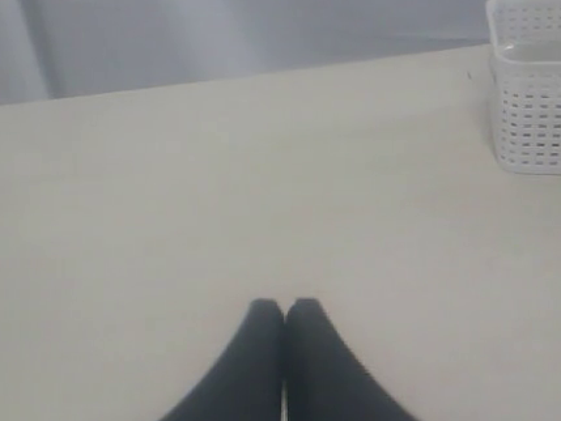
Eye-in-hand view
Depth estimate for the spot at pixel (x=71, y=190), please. It's roughly 561 millimetres from the lens.
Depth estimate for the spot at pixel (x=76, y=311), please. It's roughly 436 millimetres from the lens.
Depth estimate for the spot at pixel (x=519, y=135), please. It's roughly 483 millimetres from the lens.
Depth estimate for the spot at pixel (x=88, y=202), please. It's roughly 542 millimetres from the lens.
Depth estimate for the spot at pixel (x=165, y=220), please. It's roughly 509 millimetres from the lens.
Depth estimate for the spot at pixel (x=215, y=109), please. It's roughly 661 millimetres from the lens.
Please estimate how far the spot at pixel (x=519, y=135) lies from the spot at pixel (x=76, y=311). Roughly 343 millimetres.
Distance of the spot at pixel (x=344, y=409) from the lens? It's roughly 77 millimetres from the lens.
